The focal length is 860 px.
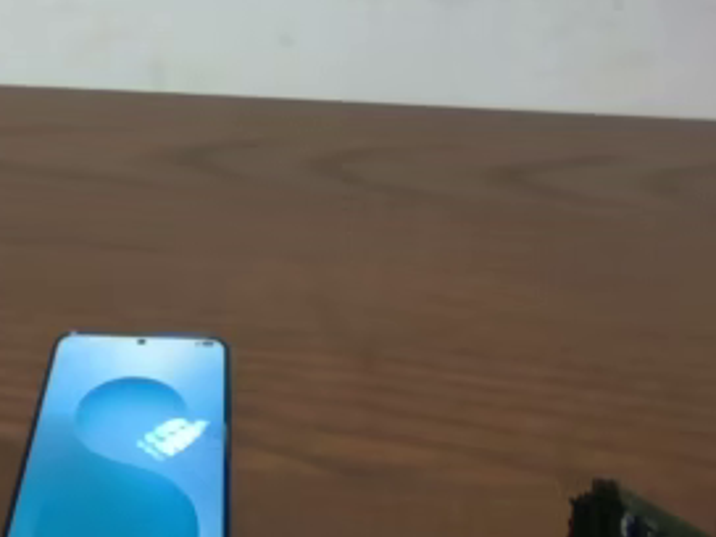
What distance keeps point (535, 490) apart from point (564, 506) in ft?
0.036

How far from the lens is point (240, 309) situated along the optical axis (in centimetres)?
40.4

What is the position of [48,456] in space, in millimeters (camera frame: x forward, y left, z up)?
(300, 113, -69)

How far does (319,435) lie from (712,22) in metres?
0.441

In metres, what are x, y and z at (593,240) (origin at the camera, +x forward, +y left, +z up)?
(0.498, -0.123, 0.016)

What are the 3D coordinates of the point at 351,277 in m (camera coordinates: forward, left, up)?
(0.438, 0.005, -0.004)

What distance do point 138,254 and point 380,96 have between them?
0.257 meters

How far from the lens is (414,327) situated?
1.345ft

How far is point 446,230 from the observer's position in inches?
19.13

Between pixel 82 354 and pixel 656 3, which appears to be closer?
pixel 82 354

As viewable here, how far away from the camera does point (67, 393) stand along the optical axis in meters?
0.328

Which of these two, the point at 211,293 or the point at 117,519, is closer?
the point at 117,519

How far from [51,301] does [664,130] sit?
1.449 ft

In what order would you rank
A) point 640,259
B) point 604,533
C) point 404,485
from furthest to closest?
1. point 640,259
2. point 404,485
3. point 604,533

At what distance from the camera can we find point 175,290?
40.8 centimetres

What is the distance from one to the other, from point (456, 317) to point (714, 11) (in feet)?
1.099

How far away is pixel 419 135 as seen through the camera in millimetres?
583

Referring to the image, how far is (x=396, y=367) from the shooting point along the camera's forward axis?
0.386 meters

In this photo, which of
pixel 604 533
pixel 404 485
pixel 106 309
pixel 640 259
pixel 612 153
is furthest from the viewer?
pixel 612 153

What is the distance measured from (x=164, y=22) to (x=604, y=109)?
317 mm

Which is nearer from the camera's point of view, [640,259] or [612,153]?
[640,259]

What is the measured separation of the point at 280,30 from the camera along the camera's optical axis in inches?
22.99

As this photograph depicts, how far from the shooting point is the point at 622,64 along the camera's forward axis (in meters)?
0.632
